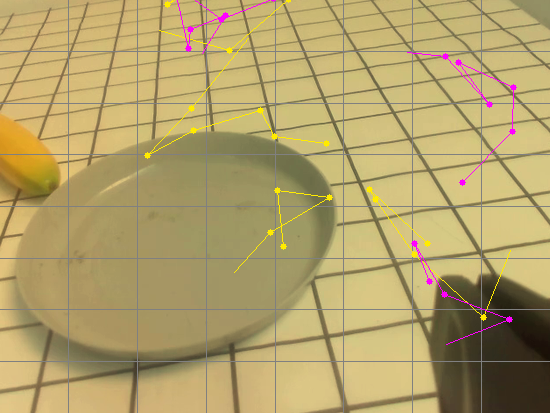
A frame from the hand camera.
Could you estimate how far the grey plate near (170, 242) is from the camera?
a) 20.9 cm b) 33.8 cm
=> b)
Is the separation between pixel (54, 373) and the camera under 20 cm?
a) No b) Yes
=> a)
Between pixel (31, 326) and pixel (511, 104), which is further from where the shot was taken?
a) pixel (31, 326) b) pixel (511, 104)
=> b)
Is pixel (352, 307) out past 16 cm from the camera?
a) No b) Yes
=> b)
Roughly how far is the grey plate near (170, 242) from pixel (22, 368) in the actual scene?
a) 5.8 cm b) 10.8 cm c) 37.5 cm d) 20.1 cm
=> b)
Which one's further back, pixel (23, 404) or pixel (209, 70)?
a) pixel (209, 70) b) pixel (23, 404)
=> a)
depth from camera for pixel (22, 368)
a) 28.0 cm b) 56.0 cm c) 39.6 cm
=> a)
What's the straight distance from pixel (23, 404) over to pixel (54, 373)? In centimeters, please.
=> 2.0 cm
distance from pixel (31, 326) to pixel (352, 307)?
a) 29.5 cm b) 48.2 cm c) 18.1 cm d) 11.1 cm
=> c)
